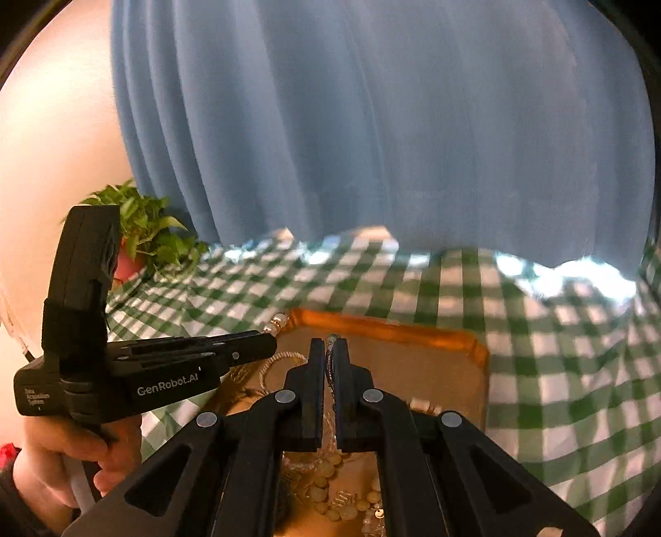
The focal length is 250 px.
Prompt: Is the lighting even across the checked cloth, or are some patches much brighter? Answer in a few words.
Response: Some patches much brighter

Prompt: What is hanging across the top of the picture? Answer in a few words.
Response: A blue curtain

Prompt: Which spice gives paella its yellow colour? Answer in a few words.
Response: Saffron

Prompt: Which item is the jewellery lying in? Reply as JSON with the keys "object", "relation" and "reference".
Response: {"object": "jewellery", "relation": "in", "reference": "copper-coloured tray"}

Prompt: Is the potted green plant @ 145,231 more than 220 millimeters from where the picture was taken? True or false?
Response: true

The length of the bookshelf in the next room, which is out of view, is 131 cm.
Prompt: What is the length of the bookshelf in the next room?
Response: The bookshelf in the next room is 131 cm long.

